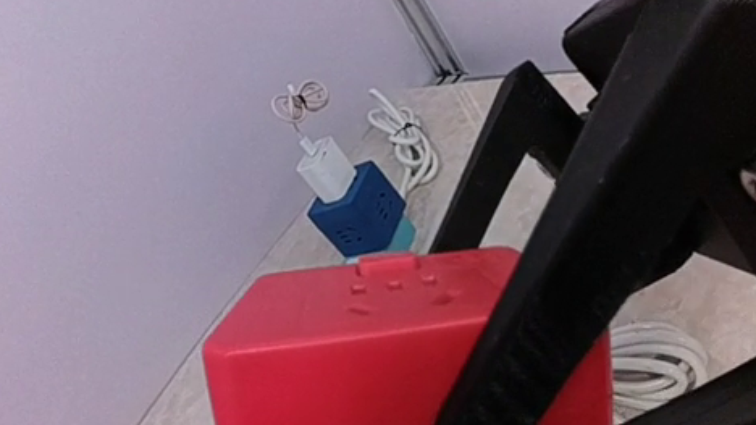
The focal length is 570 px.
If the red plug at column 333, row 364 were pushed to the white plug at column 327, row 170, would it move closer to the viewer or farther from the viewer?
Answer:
farther
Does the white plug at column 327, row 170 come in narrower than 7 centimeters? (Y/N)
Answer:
Y
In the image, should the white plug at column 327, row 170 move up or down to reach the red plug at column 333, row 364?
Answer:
down
